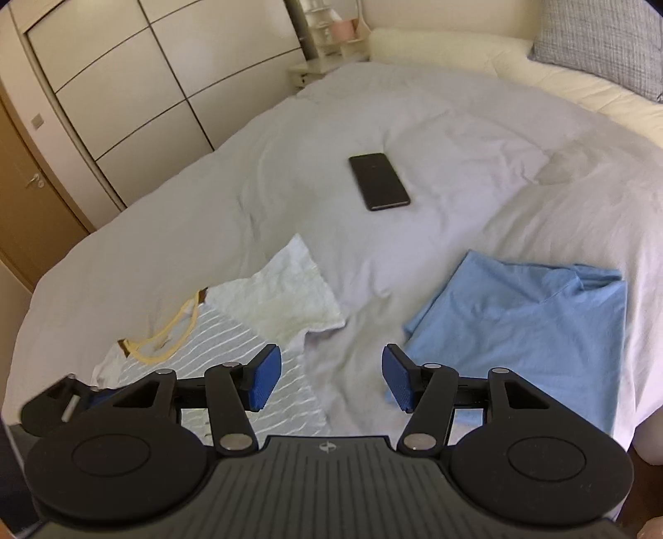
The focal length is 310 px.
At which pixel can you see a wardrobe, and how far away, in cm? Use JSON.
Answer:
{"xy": [123, 83], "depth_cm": 146.2}

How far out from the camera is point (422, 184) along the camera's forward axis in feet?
1.642

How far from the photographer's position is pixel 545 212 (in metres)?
0.366

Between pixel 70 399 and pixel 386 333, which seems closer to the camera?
pixel 70 399

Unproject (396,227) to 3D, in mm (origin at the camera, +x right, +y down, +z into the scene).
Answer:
(110, -88, 473)

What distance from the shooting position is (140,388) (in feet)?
0.249

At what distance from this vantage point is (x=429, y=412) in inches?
2.67

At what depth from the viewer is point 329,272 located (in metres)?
0.489

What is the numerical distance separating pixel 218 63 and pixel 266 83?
1.255 feet

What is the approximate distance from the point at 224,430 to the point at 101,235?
1392 millimetres

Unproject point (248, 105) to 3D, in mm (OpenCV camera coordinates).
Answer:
(-556, -1273, 1904)

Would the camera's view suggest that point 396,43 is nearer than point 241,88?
Yes

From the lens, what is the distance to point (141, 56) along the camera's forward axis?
1.395m

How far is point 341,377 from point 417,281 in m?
0.168

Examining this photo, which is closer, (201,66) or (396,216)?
(396,216)

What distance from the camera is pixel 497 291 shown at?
14.09 inches

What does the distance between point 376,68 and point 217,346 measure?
38.04 inches

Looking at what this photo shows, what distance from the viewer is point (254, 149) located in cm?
80.9
